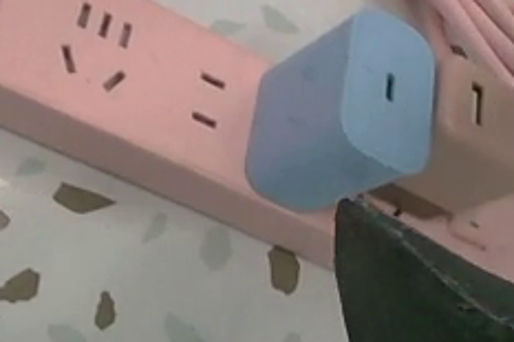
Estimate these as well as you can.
A hand sweeping in sideways from the right side of the frame would come level with which one first, the pink power strip or the plug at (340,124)?
the plug

Would pulling the plug toward the pink power strip mean dragging it to the right in the image?
no

